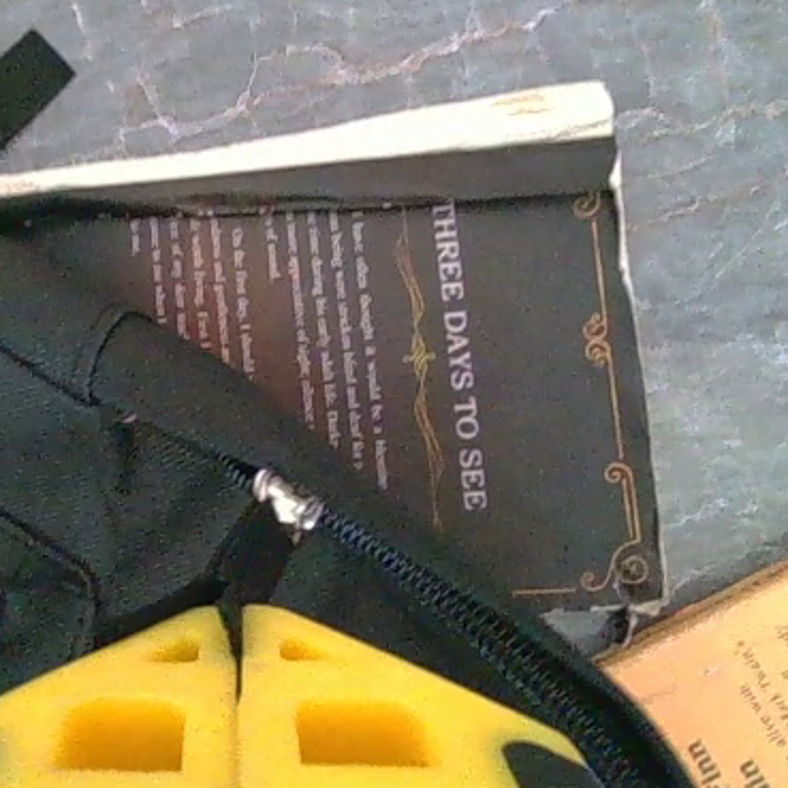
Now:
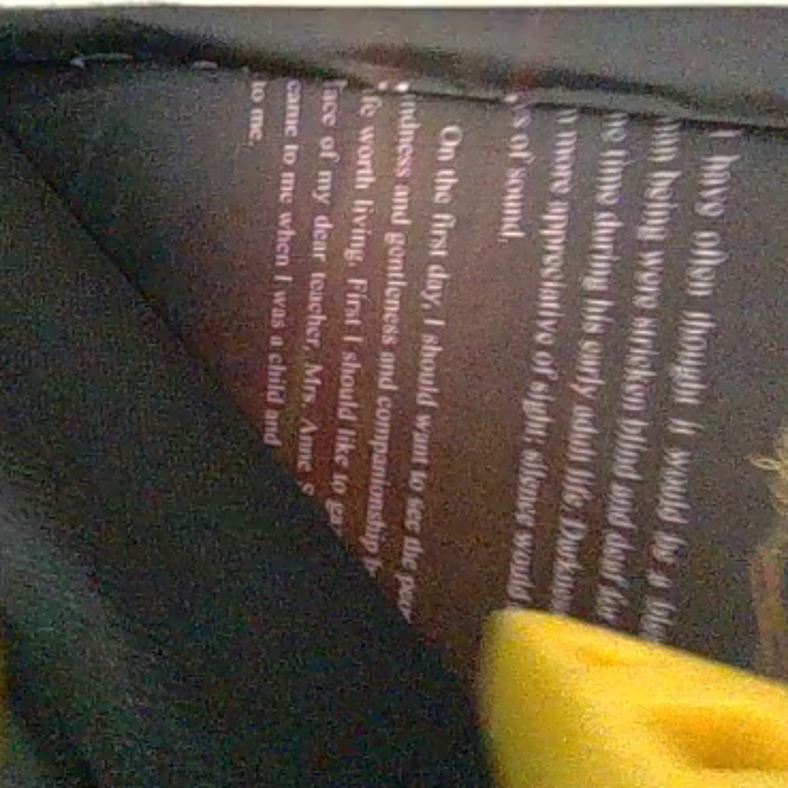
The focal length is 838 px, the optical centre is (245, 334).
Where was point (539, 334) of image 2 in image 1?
[297, 321]
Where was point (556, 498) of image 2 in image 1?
[322, 402]
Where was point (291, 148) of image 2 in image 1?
[156, 252]
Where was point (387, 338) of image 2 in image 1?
[224, 340]
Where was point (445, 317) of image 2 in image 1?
[251, 323]
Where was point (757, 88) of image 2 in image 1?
[363, 193]
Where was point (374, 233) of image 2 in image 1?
[208, 288]
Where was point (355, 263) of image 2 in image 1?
[200, 305]
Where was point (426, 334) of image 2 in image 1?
[242, 334]
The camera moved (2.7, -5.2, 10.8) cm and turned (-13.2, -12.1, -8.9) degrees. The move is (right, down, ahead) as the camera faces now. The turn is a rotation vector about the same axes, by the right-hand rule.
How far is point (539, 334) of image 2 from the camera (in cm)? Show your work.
Same point in image 1: (297, 321)
Lens distortion: small
Corrected for the turn = (297, 321) rotated by (13.2, 12.1, 8.9) degrees = (502, 143)
Parallax in y = 143 - 334 = -191 px
Pixels from centre = 143 - 334 = -191 px
Depth = (focal length * move down - pixels from centre * move ahead) / parallax = (838 * (-5.2) - (-191) * 10.8) / (-191) = (-4357.6 - (-2062.8)) / (-191) = -2294.8 / (-191) = 12.0 cm
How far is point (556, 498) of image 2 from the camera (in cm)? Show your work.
Same point in image 1: (322, 402)
Lens distortion: small
Corrected for the turn = (322, 402) rotated by (13.2, 12.1, 8.9) degrees = (511, 233)
Parallax in y = 233 - 498 = -265 px
Pixels from centre = 233 - 334 = -101 px
Depth = (focal length * move down - pixels from centre * move ahead) / parallax = (838 * (-5.2) - (-101) * 10.8) / (-265) = (-4357.6 - (-1090.8)) / (-265) = -3266.8 / (-265) = 12.3 cm
